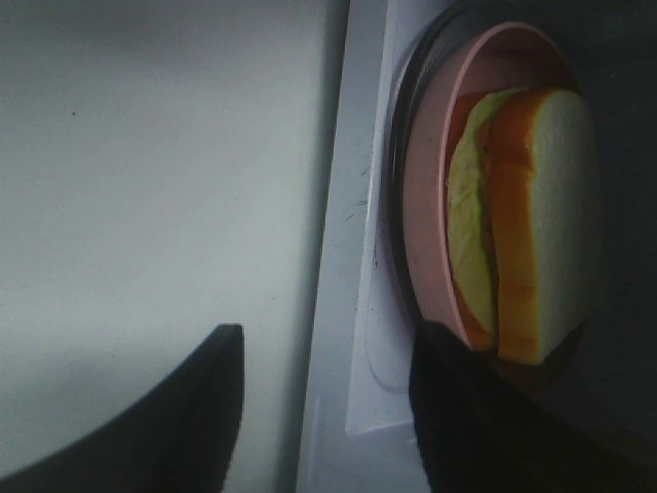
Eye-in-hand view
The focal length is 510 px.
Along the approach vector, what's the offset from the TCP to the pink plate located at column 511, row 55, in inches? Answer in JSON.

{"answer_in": 8.5}

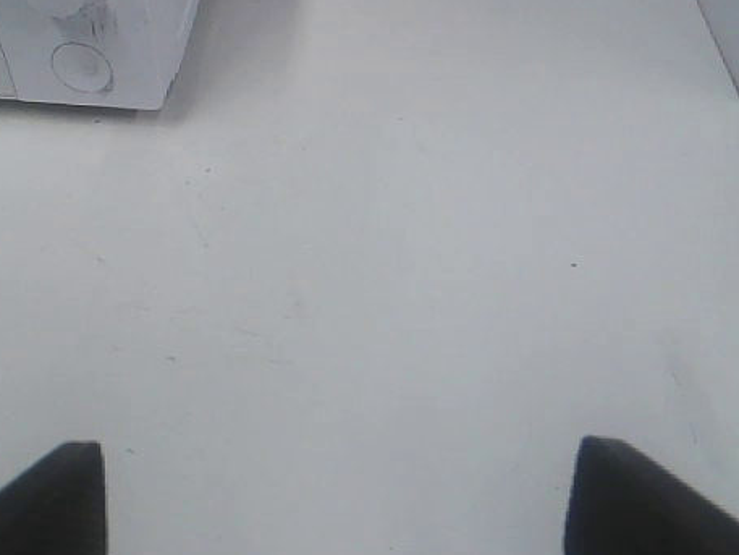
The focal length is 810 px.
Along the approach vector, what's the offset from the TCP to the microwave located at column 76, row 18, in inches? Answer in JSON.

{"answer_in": 15.5}

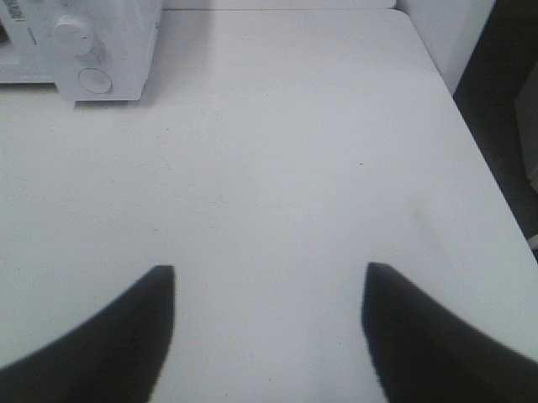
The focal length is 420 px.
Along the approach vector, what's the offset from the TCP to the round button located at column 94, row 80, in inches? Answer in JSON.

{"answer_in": 15.8}

